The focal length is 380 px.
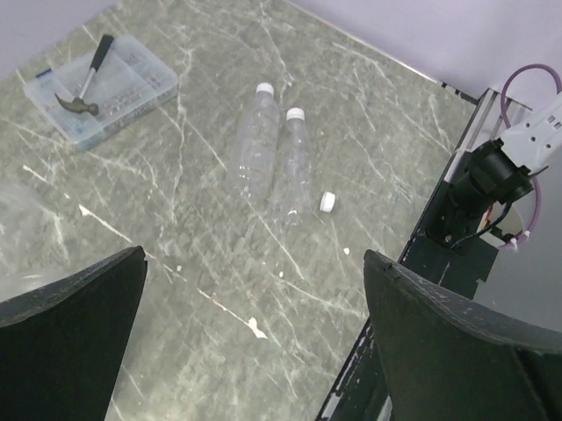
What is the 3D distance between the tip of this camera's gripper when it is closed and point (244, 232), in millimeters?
412

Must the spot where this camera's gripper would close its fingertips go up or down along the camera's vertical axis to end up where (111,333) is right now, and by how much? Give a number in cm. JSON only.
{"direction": "down", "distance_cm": 2.0}

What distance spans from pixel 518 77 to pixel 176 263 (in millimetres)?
719

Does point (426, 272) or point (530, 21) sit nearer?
point (426, 272)

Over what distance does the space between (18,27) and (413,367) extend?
0.765m

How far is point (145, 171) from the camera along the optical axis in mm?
579

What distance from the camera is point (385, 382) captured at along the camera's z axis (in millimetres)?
491

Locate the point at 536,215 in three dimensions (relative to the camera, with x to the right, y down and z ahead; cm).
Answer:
(43.0, 0.8, 64.6)

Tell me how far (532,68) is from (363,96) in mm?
313

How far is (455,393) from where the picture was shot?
0.257 feet

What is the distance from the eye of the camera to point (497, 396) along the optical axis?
6.4 centimetres

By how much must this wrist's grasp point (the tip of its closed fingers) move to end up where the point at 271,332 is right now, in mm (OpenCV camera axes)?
(-2, 144, 351)

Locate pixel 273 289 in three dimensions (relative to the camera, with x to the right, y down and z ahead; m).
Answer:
(-0.011, 0.110, 0.526)

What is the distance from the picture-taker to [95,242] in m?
0.517

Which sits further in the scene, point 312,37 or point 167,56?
point 312,37

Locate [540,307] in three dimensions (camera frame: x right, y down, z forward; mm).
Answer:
(388, 145, 574)

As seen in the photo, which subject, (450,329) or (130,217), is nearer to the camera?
(450,329)

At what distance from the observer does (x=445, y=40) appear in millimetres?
757

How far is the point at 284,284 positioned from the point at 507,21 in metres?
0.608

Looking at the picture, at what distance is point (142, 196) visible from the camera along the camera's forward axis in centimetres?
56.0

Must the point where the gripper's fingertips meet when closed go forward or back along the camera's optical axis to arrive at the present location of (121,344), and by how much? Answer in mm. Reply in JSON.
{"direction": "back", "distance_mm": 23}

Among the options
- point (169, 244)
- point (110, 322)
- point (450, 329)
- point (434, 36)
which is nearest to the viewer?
point (450, 329)

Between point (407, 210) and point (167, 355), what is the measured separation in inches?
16.54

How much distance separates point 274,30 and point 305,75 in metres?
0.133

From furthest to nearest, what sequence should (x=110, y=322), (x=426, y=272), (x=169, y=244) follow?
(x=426, y=272) > (x=169, y=244) > (x=110, y=322)

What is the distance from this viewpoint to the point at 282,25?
0.779 meters

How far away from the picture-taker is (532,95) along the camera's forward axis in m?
0.749
